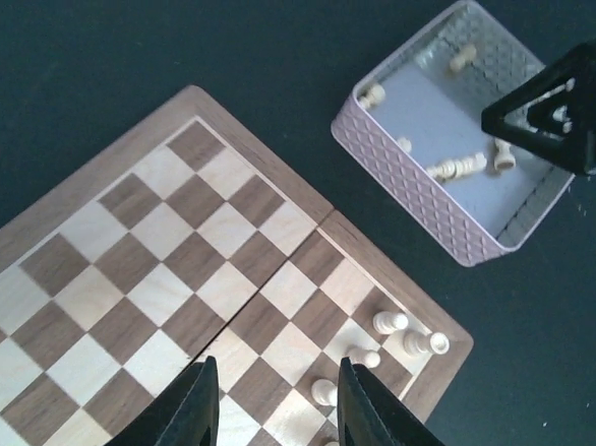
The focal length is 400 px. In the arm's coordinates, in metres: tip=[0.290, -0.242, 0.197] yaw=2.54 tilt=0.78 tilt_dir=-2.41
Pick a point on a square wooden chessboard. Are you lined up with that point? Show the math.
Square wooden chessboard: pixel (184, 249)
Going straight down, the gripper lands at: (223, 376)
Error right in the image ≈ -0.028 m
Error up in the image ≈ 0.080 m
Image right, in the arm's axes = (cos(yaw), sin(yaw)) = (cos(2.54), sin(2.54)) = (-0.824, 0.566)
Image up, in the arm's axes = (-sin(yaw), cos(yaw)) = (-0.566, -0.824)
Move = error right * image right + error up * image up = -0.028 * (-0.824, 0.566) + 0.080 * (-0.566, -0.824) = (-0.022, -0.082) m
Goal = tip + move = (0.290, -0.242) + (-0.022, -0.082) = (0.268, -0.324) m
Length of the move = sqrt((-0.022)^2 + (-0.082)^2) = 0.085 m
Lined up (within 0.02 m)? 0.085 >= 0.02, so no
